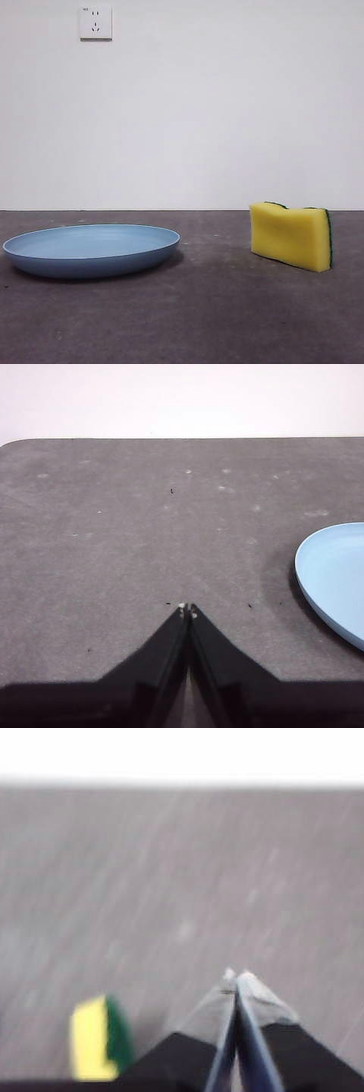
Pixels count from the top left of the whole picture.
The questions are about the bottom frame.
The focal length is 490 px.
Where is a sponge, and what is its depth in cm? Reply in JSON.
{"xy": [100, 1039], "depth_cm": 33.2}
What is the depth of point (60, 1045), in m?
0.407
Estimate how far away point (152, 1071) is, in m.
0.081
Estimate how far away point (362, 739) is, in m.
0.705
